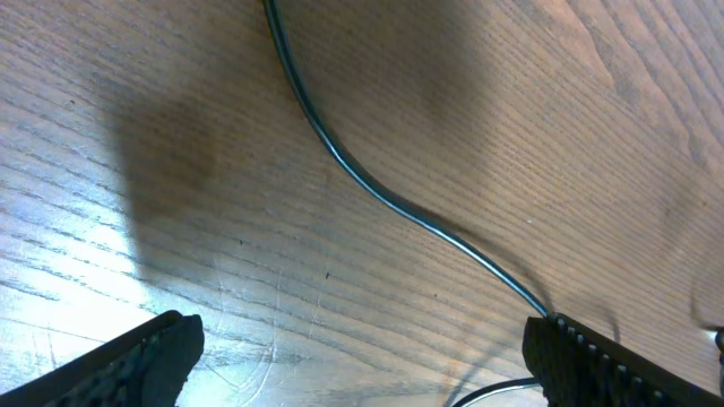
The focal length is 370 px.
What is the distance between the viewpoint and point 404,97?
0.15 metres

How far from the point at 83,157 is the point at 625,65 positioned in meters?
0.25

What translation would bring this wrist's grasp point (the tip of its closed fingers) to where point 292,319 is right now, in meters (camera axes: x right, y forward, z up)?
(-0.030, 0.061, -0.015)

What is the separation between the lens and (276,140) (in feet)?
0.45

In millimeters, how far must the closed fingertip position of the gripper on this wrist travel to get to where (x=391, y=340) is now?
89

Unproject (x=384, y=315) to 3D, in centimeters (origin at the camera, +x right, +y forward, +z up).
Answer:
(0.9, 17.3, -5.2)

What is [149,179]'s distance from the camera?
12.5cm

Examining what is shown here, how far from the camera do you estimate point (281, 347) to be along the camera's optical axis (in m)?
0.16

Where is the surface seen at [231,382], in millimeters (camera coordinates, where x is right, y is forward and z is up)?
(-56, 152, -74)

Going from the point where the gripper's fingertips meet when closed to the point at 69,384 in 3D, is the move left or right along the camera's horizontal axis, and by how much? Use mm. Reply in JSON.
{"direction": "left", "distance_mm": 47}

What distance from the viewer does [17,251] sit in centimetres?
11.6

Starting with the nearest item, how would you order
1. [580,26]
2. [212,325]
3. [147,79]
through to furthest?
[147,79], [212,325], [580,26]

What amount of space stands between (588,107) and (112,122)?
214 millimetres

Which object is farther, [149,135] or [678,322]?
[678,322]

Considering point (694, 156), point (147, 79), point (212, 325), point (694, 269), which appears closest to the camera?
point (147, 79)

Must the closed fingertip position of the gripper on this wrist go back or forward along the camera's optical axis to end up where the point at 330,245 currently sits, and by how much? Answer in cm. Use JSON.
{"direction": "forward", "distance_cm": 6.0}

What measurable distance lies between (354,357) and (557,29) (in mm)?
182

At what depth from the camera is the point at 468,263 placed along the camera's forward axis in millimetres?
184

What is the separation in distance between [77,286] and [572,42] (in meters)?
0.23

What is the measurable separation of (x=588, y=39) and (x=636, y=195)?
10.1 centimetres

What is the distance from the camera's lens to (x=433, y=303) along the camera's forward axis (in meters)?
0.18

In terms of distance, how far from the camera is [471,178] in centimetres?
17.3

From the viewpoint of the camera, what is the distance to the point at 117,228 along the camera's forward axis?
0.410 ft

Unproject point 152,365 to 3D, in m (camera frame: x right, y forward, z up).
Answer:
(-0.046, 0.079, -0.035)

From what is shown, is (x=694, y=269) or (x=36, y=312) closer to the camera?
(x=36, y=312)

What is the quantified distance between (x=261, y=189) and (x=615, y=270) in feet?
0.73

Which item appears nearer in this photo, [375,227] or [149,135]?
[149,135]
